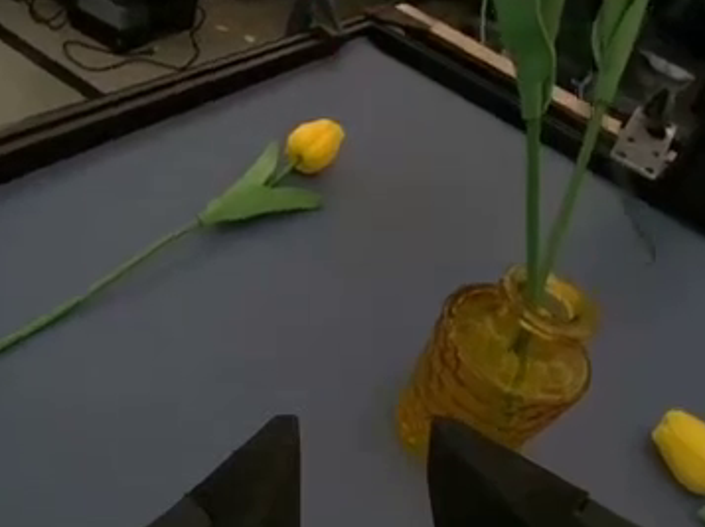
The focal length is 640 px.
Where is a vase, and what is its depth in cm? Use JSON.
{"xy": [502, 362], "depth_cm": 27.6}
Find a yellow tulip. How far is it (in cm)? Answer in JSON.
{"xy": [700, 454], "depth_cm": 35.7}
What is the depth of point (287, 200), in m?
0.433
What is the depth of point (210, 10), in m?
2.822
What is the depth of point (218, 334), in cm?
34.6
